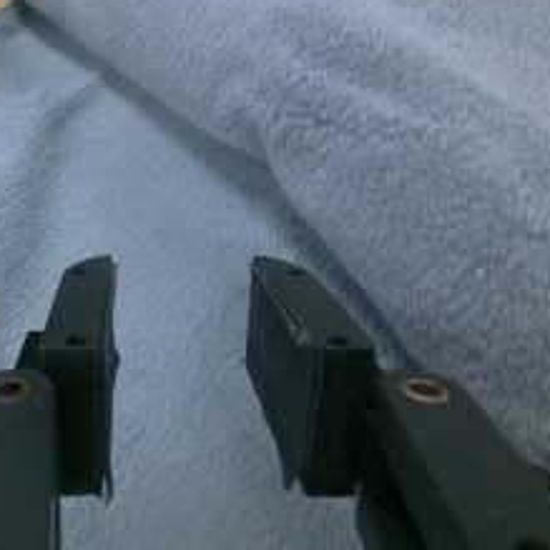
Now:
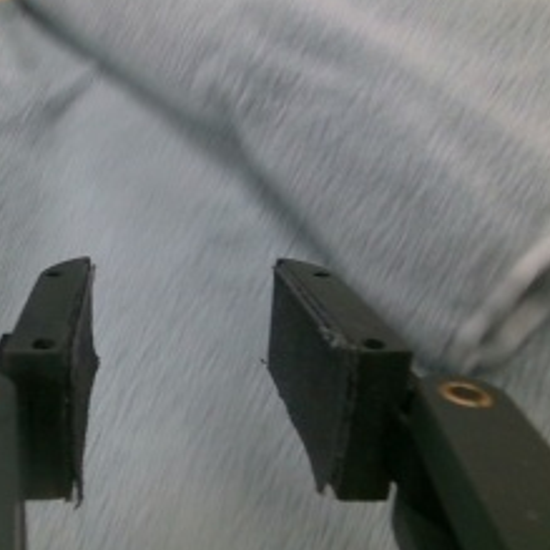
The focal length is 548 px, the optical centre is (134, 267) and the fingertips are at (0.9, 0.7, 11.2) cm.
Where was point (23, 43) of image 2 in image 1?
[24, 49]
